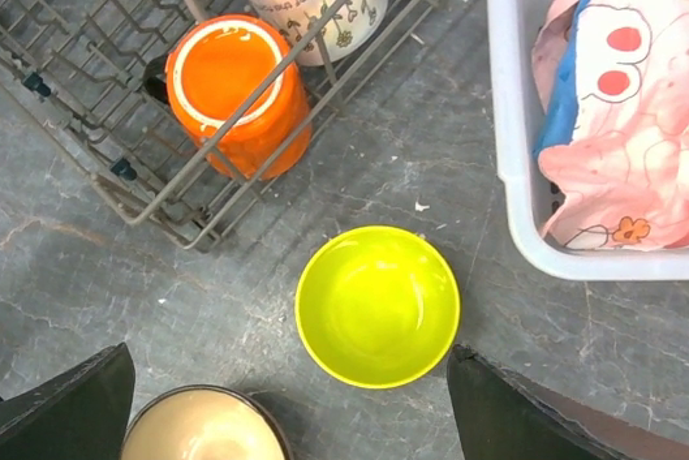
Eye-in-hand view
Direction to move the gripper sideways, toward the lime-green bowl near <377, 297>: right.
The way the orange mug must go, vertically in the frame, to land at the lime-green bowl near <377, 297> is down.
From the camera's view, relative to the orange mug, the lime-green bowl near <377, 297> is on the right.
